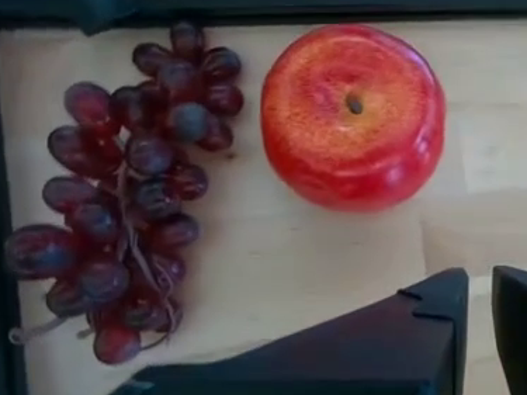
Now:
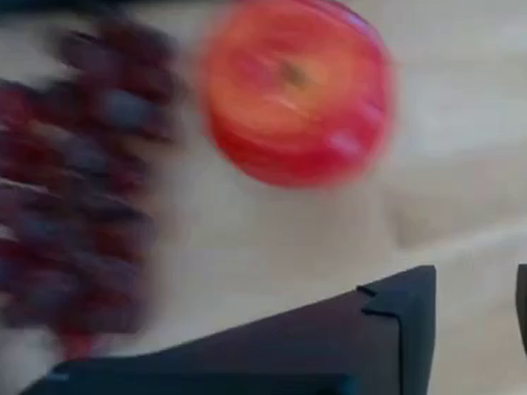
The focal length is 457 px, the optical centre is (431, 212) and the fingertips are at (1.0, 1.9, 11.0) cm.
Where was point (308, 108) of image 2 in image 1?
[363, 137]
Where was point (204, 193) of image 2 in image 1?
[254, 206]
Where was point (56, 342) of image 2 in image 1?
[98, 334]
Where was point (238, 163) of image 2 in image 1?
[290, 182]
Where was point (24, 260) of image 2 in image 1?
[81, 252]
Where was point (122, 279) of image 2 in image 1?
[169, 280]
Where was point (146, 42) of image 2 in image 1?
[222, 62]
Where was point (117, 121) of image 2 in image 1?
[185, 132]
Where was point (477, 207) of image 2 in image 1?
[512, 245]
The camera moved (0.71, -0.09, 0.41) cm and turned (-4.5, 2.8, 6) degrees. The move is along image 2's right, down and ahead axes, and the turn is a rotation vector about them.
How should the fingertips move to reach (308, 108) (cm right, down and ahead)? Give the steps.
Match in image 1: (363, 137)
Lens distortion: small
With the camera's turn undone = (363, 137) rotated by (4.5, -2.8, -6) degrees = (329, 108)
Shift in x = 329 - 308 = 21 px
Pixels from centre = 329 - 431 = -102 px
Depth = (focal length × move right - pixels from centre × move ahead) / shift = (457 × 0.71 - (-102) × 0.41) / 21 = (324.47 - (-41.82)) / 21 = 366.29 / 21 = 17.4 cm
Right of the camera = (x - centre x) × depth / focal length = (308 - 431) × 17.4 / 457 = -4.7 cm
Down from the camera = (y - centre y) × depth / focal length = (108 - 212) × 17.4 / 457 = -4.0 cm
From the fingertips = (right, down, depth) - fingertips = (-4.7, -4.0, 17.4) - (1.0, 1.9, 11.0) = (-5.7, -5.9, 6.4) cm
Is that point where the fingertips would close? no
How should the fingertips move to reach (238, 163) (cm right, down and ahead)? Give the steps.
Match in image 1: (290, 182)
Lens distortion: small
With the camera's turn undone = (290, 182) rotated by (4.5, -2.8, -6) degrees = (260, 161)
Shift in x = 260 - 238 = 22 px
Pixels from centre = 260 - 431 = -171 px
Depth = (focal length × move right - pixels from centre × move ahead) / shift = (457 × 0.71 - (-171) × 0.41) / 22 = (324.47 - (-70.11)) / 22 = 394.58 / 22 = 17.9 cm
Right of the camera = (x - centre x) × depth / focal length = (238 - 431) × 17.9 / 457 = -7.6 cm
Down from the camera = (y - centre y) × depth / focal length = (163 - 212) × 17.9 / 457 = -1.9 cm
From the fingertips = (right, down, depth) - fingertips = (-7.6, -1.9, 17.9) - (1.0, 1.9, 11.0) = (-8.6, -3.8, 6.9) cm
Is that point where the fingertips would close? no
